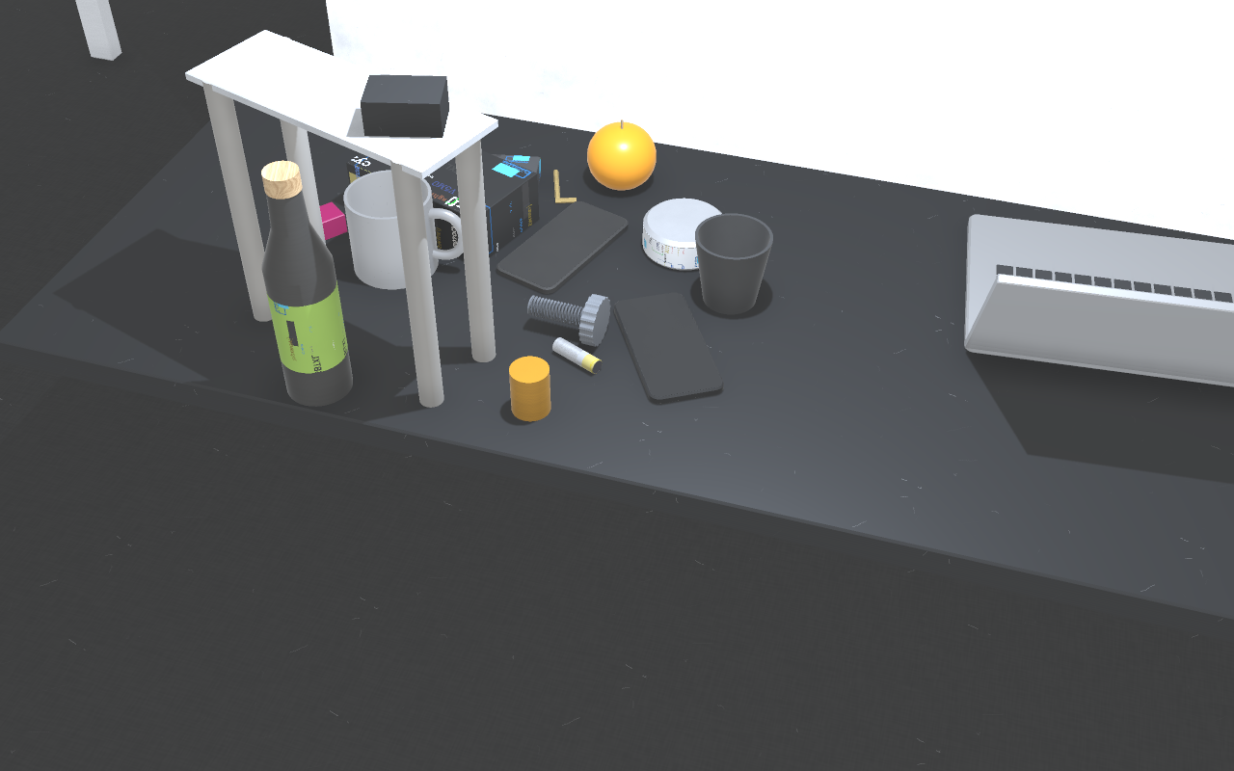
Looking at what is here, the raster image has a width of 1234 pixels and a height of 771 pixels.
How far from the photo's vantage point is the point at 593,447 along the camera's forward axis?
120.6 centimetres

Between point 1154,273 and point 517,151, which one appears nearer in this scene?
point 1154,273

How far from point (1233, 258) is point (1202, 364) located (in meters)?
0.227

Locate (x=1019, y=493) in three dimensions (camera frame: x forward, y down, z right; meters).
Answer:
(1.168, 0.092, 0.340)

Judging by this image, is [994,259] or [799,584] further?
[799,584]

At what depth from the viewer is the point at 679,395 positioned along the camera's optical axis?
124.7 cm

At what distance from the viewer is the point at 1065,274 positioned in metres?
1.373

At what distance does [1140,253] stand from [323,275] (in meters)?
0.814

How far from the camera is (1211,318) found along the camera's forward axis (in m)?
1.105

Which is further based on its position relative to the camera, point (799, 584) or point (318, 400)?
point (799, 584)

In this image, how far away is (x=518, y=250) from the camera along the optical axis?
1.406 meters

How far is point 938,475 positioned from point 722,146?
2.455 ft

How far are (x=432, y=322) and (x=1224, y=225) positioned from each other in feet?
3.366

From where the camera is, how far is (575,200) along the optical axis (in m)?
1.481

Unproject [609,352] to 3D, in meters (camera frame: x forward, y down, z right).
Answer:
(1.301, -0.031, -0.007)

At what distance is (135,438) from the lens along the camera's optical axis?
6.848 feet

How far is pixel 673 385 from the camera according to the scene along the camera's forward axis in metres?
1.254
